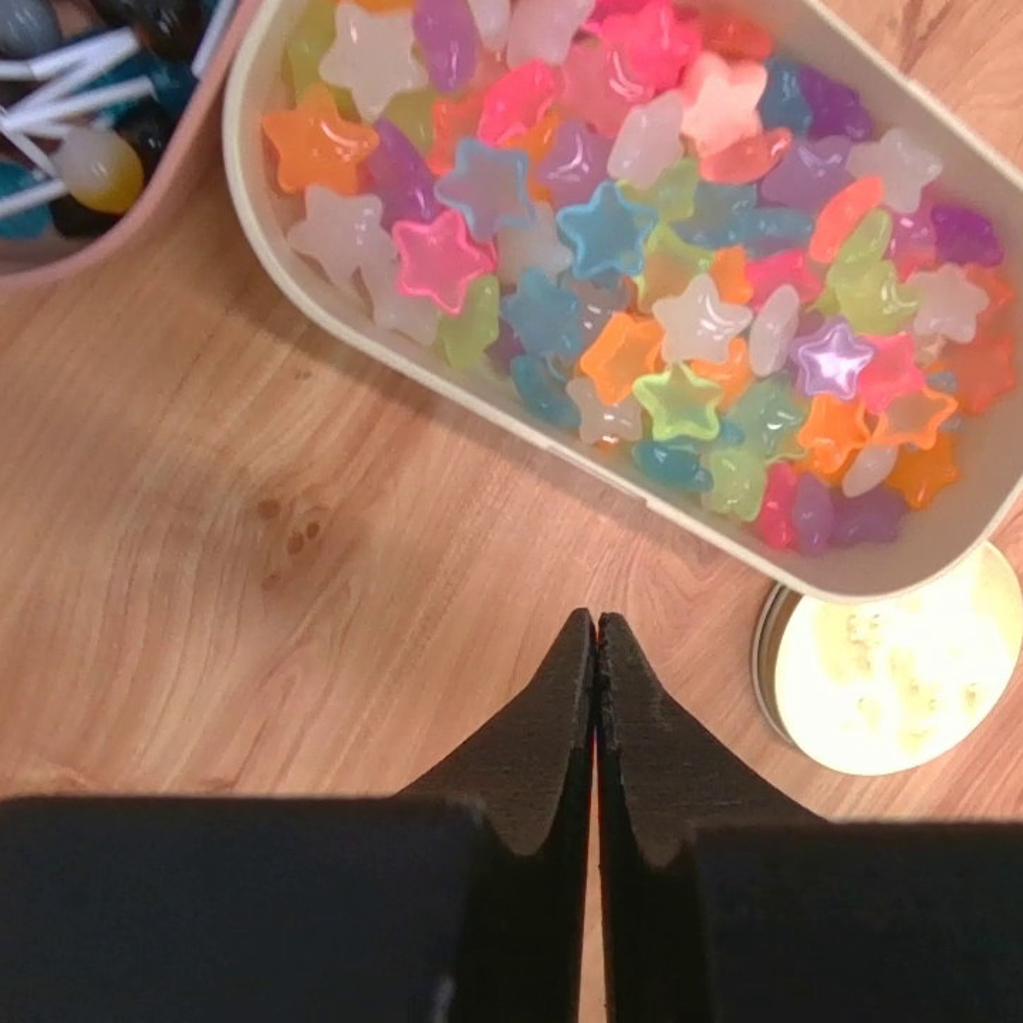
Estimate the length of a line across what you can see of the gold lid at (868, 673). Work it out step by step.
Real size ≈ 8.3 cm
Edge pixels: (760, 698), (1021, 639)
Size in the image = sqrt((1021 - 760)^2 + (698 - 639)^2) = 268 px
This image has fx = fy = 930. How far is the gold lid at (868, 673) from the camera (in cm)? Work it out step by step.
Distance from the camera = focal length * real size / size in the image = 930 * 8.3 / 268 = 28.8 cm
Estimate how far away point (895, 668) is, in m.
0.270
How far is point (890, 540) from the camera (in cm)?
24.1
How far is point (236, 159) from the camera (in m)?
0.159
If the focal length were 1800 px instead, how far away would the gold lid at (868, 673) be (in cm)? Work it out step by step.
Distance from the camera = focal length * real size / size in the image = 1800 * 8.3 / 268 = 55.7 cm
